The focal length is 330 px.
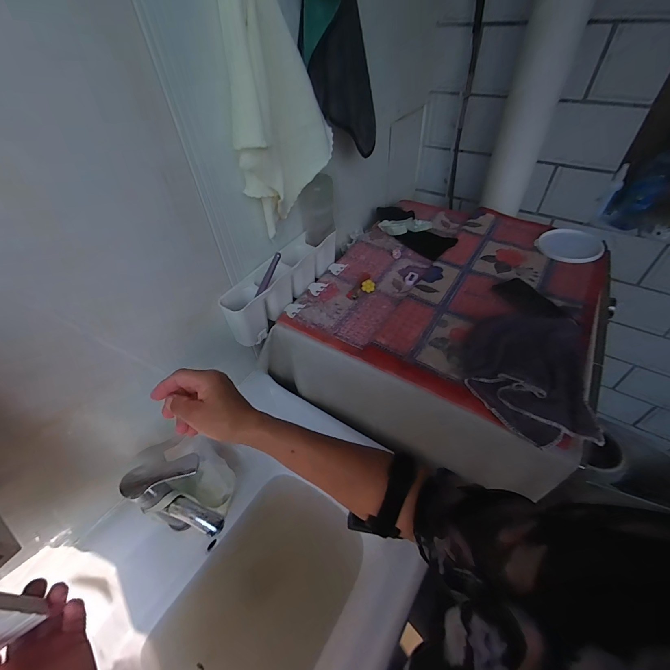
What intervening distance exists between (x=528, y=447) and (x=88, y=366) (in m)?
0.59

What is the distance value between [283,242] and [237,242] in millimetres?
130

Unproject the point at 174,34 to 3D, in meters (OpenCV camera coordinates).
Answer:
(-0.179, -0.335, 0.363)

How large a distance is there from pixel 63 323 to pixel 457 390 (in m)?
0.54

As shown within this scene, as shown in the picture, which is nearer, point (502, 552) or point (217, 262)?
point (502, 552)

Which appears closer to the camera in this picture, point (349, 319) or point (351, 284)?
point (349, 319)

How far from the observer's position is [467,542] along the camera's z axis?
265 mm

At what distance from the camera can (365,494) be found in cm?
34.2

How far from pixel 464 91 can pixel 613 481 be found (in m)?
1.31

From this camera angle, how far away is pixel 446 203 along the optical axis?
3.748ft

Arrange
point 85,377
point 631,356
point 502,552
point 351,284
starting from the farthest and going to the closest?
point 631,356 → point 351,284 → point 85,377 → point 502,552

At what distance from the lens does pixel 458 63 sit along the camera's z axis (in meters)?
0.91

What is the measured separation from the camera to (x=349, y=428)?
67.0 centimetres

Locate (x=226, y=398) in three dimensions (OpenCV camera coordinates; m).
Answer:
(-0.118, 0.069, 0.354)

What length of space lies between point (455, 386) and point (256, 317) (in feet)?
1.17

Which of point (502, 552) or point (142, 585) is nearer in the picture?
point (502, 552)

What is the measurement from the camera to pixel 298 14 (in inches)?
19.54

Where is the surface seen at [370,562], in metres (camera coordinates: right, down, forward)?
(0.061, 0.390, 0.557)

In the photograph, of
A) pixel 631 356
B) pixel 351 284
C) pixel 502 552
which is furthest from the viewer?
pixel 631 356

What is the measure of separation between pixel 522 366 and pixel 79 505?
0.73m

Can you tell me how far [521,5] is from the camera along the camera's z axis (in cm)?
76.0

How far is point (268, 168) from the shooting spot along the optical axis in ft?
1.60

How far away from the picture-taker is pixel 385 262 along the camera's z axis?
2.540 feet
